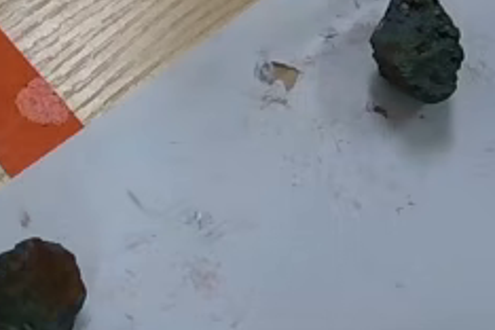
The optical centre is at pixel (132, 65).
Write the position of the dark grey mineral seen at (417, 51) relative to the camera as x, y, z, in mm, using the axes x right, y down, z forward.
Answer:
(61, -3, 178)
